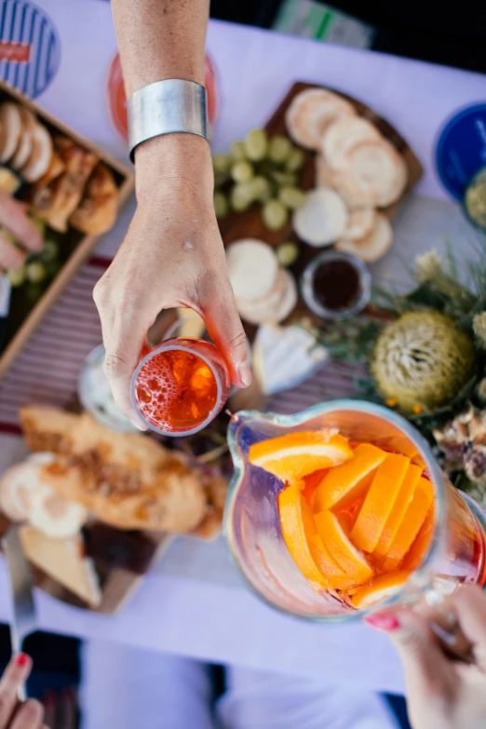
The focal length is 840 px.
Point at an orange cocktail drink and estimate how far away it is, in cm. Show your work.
Location: (181, 386)
Edges: (146, 424), (214, 346)
Size in pixels = √((214 - 146)² + (424 - 346)²) = 103 px
Actual size ≈ 8.3 cm
Depth = focal length · actual size / size in pixels = 840 · 8.3 / 103 = 67.7 cm
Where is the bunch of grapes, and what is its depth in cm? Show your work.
Location: (259, 178)
Edges: (214, 182), (297, 174)
Size in pixels = √((297 - 214)² + (182 - 174)²) = 83 px
Actual size ≈ 8.8 cm
Depth = focal length · actual size / size in pixels = 840 · 8.8 / 83 = 89.1 cm
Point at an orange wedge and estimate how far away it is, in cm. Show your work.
Location: (299, 533)
Edges: (287, 487), (319, 587)
Size in pixels = √((319 - 287)² + (587 - 487)²) = 105 px
Actual size ≈ 8.0 cm
Depth = focal length · actual size / size in pixels = 840 · 8.0 / 105 = 64.0 cm
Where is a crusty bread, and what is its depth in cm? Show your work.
Location: (117, 473)
Edges: (20, 419), (203, 516)
Size in pixels = √((203 - 20)² + (516 - 419)²) = 207 px
Actual size ≈ 22.1 cm
Depth = focal length · actual size / size in pixels = 840 · 22.1 / 207 = 89.7 cm
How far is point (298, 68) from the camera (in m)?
0.919
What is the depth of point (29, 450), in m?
0.933
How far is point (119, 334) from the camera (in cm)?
68.2
